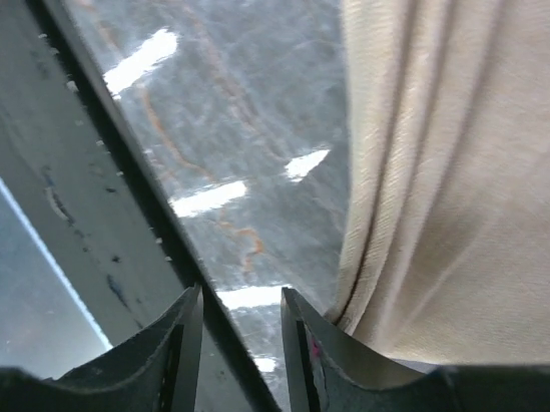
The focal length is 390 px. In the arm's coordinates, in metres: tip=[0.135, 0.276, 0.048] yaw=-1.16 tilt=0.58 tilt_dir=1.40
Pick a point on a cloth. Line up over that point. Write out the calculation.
Cloth: at (454, 265)
Spot straight below the gripper: (283, 246)
Gap right in the picture ≈ 0.067 m
Gap up in the picture ≈ 0.025 m (measured in the arm's xy plane; from this camera angle, the point appears below the landing spot)
Picture right, in the arm's axes = (cos(yaw), sin(yaw)) = (cos(-1.16), sin(-1.16)) = (0.399, -0.917)
Picture up, in the arm's axes = (-sin(yaw), cos(yaw)) = (0.917, 0.399)
Move = gap right × picture right + gap up × picture up = 0.067 × (0.399, -0.917) + 0.025 × (0.917, 0.399) = (0.050, -0.051) m
New position = tip + move = (0.135, 0.276) + (0.050, -0.051) = (0.185, 0.225) m
Length of the move = √(0.050² + (-0.051)²) = 0.071 m
Lined up already (within 0.02 m)? 0.071 ≥ 0.02, so no
